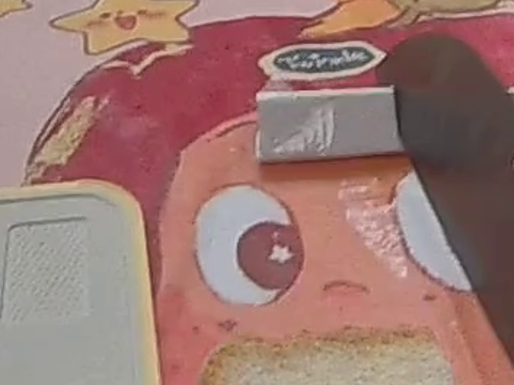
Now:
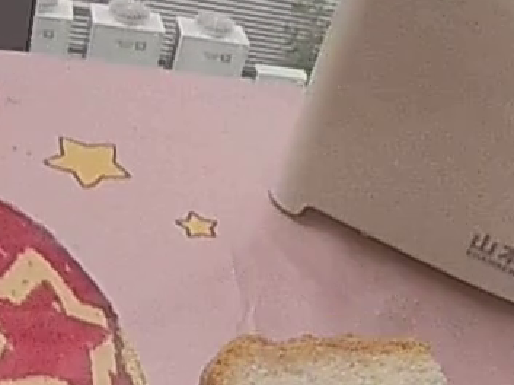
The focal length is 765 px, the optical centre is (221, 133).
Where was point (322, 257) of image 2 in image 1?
out of view
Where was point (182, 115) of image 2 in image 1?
out of view
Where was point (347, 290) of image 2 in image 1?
out of view
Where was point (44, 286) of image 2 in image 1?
out of view
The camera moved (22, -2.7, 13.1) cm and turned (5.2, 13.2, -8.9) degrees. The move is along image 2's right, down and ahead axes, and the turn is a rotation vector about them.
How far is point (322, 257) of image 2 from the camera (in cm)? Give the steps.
In image 1: out of view, so can't triangulate
Depth ~ 36.7 cm
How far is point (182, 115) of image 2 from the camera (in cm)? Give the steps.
In image 1: out of view, so can't triangulate
Depth ~ 45.3 cm
